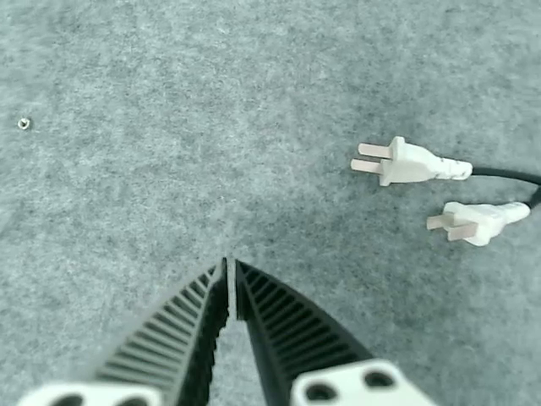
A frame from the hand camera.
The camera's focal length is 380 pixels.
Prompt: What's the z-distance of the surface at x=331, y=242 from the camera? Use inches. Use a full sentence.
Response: The camera sees the surface at x=331, y=242 at a depth of 6.6 inches.

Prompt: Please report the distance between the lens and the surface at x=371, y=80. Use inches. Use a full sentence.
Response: The distance between the lens and the surface at x=371, y=80 is 6.8 inches.

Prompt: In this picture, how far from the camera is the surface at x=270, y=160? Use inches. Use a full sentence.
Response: The z-distance from the camera to the surface at x=270, y=160 is 6.7 inches.

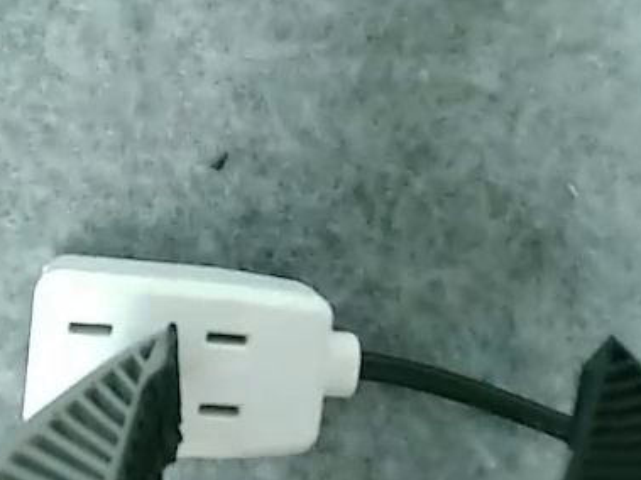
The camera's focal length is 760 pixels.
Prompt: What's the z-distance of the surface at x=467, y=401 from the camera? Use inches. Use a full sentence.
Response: The camera sees the surface at x=467, y=401 at a depth of 5.6 inches.

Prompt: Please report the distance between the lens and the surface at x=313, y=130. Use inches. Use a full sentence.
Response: The distance between the lens and the surface at x=313, y=130 is 5.0 inches.

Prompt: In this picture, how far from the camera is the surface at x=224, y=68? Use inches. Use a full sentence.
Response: The z-distance from the camera to the surface at x=224, y=68 is 4.8 inches.

